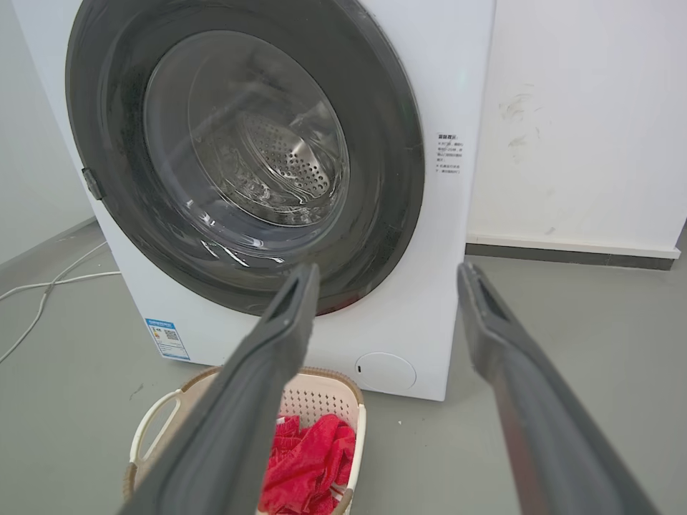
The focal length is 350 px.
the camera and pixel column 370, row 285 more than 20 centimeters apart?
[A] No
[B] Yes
B
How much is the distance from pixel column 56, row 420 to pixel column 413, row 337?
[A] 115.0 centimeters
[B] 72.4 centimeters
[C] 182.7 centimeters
B
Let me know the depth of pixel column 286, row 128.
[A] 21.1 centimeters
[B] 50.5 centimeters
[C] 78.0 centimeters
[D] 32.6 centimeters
B
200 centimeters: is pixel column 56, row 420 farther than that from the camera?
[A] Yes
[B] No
B
